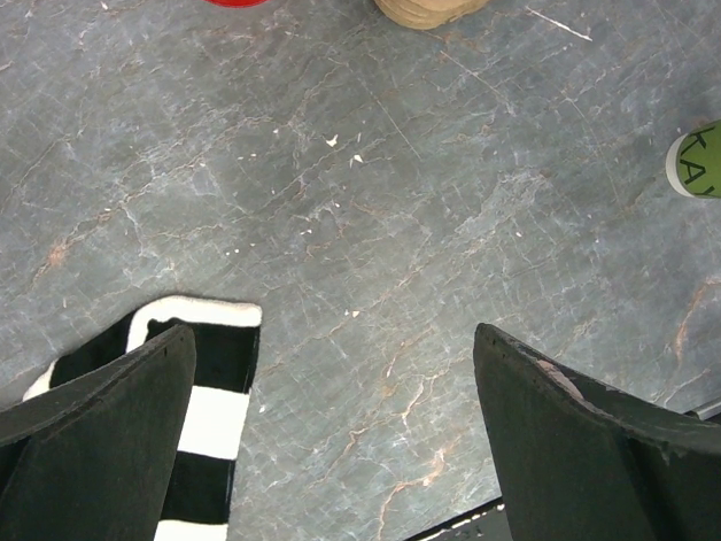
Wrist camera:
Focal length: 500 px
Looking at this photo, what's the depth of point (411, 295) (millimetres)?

430 millimetres

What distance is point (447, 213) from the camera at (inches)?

17.0 inches

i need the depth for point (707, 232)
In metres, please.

0.493 metres

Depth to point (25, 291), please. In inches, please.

14.3 inches

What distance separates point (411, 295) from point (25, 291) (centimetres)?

30.5 centimetres

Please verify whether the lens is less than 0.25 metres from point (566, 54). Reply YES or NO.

NO

